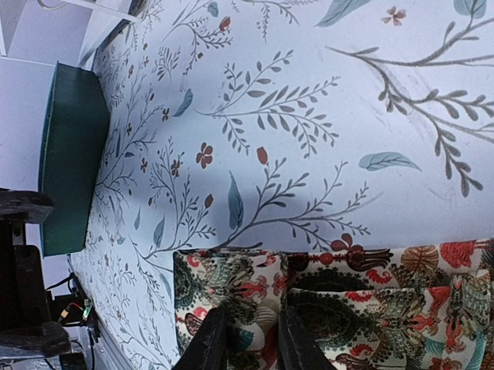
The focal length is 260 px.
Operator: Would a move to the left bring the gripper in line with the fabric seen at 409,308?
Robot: no
